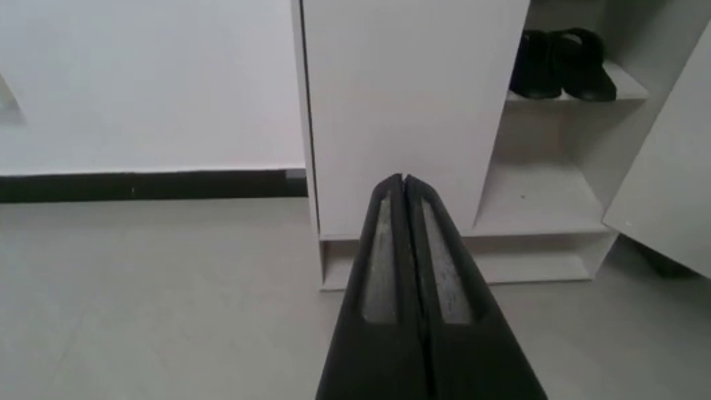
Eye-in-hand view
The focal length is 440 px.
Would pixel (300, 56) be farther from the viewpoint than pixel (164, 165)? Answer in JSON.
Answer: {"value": false}
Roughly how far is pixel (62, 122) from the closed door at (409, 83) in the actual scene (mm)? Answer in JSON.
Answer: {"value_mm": 740}
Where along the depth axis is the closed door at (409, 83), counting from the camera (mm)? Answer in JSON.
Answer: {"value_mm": 549}
